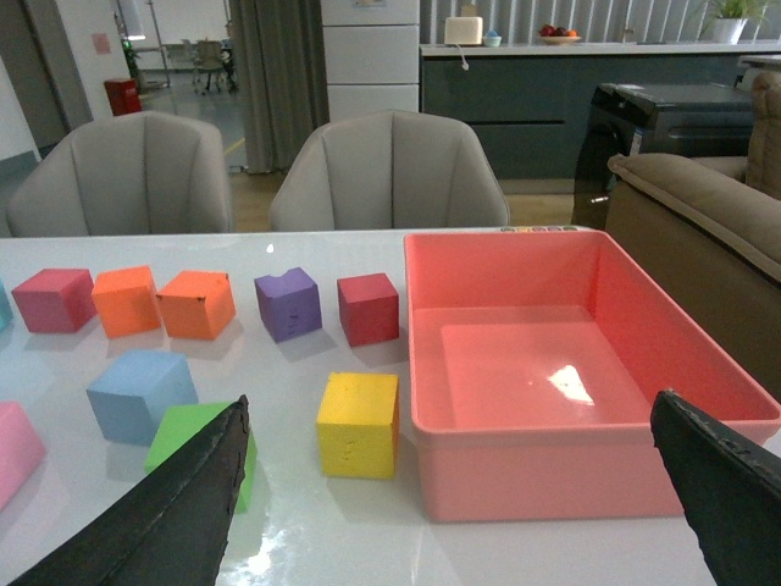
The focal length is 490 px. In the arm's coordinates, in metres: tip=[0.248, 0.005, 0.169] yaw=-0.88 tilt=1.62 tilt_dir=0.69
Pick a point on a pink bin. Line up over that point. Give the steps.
Pink bin: at (732, 403)
Spot straight below the gripper: below the image
Offset right in the image ≈ 0.240 m
Offset up in the image ≈ 0.205 m
Image right, in the arm's axes = (cos(yaw), sin(yaw)) = (cos(-0.88), sin(-0.88)) = (0.637, -0.771)
Image up, in the arm's axes = (-sin(yaw), cos(yaw)) = (0.771, 0.637)
Move = offset right · image right + offset up · image up = 0.240 · (0.637, -0.771) + 0.205 · (0.771, 0.637) = (0.311, -0.054) m
Target = tip + move = (0.248, 0.005) + (0.311, -0.054) = (0.559, -0.049) m
Distance to move = √(0.311² + (-0.054)²) = 0.316 m
Lined up before the move (within 0.02 m)? 0.316 ≥ 0.02, so no
